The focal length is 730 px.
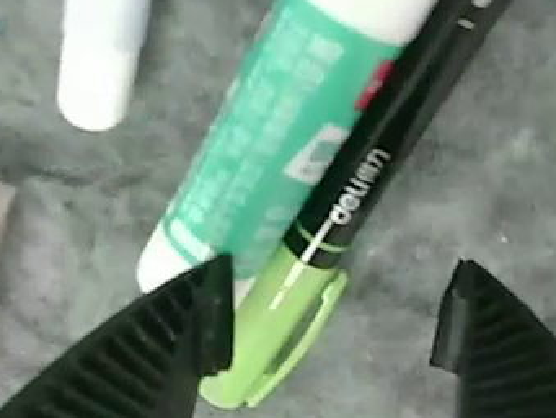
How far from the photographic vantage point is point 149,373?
10.1 centimetres

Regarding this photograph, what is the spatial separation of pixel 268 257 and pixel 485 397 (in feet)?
0.148

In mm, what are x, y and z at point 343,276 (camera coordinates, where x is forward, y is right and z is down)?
(136, 12, 12)

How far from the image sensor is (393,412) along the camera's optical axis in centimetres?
16.1

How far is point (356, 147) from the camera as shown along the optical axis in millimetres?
119

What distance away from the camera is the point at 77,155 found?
0.431 ft

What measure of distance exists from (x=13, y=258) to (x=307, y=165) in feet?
0.213

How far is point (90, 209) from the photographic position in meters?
0.137

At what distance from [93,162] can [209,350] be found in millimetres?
40

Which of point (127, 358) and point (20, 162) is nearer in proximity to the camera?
point (127, 358)

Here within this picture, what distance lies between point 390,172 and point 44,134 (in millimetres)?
61

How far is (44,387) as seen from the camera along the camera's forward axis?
98 millimetres

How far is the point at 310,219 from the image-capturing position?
125 mm

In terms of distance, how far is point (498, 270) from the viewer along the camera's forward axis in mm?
140

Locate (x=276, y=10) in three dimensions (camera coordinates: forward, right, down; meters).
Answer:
(0.107, 0.000, -0.029)

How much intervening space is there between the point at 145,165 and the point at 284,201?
2.8 cm

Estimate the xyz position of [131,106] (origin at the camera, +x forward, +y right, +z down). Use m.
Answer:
(0.126, -0.025, -0.018)

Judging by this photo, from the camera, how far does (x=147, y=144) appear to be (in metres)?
0.129

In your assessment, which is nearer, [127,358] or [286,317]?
[127,358]

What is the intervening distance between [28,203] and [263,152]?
0.166 ft
